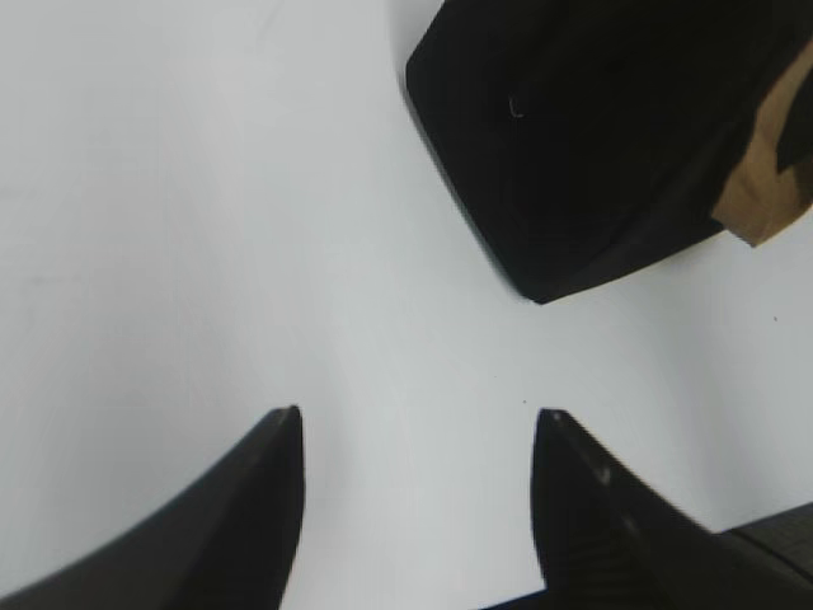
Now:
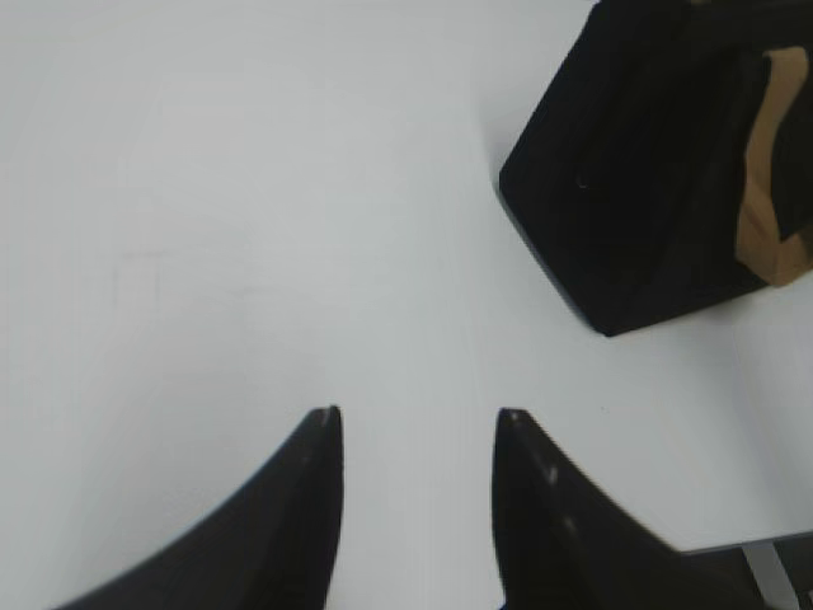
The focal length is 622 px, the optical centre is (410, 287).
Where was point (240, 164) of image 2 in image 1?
out of view
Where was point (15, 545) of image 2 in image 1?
out of view
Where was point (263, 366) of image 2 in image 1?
[9, 463]
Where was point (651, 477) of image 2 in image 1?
hidden
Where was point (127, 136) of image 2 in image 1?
out of view
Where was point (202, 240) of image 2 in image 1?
out of view
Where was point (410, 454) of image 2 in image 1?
hidden
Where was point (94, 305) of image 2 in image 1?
out of view
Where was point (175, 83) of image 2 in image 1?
out of view
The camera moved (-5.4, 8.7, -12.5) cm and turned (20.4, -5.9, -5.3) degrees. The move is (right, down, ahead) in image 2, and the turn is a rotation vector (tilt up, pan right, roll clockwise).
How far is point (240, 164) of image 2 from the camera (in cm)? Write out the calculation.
In image 1: out of view, so can't triangulate
Depth ~ 42.6 cm
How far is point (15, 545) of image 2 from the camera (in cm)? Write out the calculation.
In image 1: out of view, so can't triangulate
Depth ~ 26.9 cm
